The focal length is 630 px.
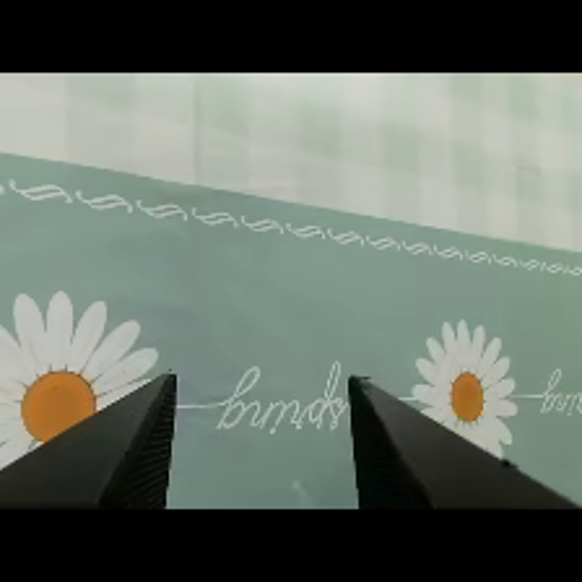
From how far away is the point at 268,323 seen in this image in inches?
15.70

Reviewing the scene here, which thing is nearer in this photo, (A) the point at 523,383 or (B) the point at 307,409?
(B) the point at 307,409

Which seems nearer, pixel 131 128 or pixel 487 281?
pixel 131 128

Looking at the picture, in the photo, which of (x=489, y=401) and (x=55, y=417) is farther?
(x=489, y=401)

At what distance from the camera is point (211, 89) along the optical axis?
0.40 meters

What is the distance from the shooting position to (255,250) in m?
0.40

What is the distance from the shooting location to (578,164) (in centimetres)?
60.9

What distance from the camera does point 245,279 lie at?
1.292ft

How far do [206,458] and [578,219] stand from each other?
1.449 feet

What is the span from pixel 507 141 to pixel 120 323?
15.41 inches

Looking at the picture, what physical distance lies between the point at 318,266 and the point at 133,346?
142 millimetres

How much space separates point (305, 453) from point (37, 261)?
20.1 cm

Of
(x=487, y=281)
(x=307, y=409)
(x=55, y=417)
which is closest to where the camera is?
(x=55, y=417)

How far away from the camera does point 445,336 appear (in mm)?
483

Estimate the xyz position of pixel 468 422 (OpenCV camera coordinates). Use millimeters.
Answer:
(154, 94, 485)

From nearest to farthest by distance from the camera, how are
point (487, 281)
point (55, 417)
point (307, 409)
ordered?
point (55, 417), point (307, 409), point (487, 281)

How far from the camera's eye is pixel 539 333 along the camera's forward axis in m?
0.55

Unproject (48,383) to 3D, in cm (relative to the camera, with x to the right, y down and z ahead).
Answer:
(-11.5, 4.3, 32.3)

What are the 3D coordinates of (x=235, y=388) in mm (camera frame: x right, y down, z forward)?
(-22, 53, 380)

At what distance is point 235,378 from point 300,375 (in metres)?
0.05

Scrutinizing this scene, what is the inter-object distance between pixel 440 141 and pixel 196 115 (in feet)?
0.72

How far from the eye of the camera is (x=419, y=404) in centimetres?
45.9

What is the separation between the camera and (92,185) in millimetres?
348
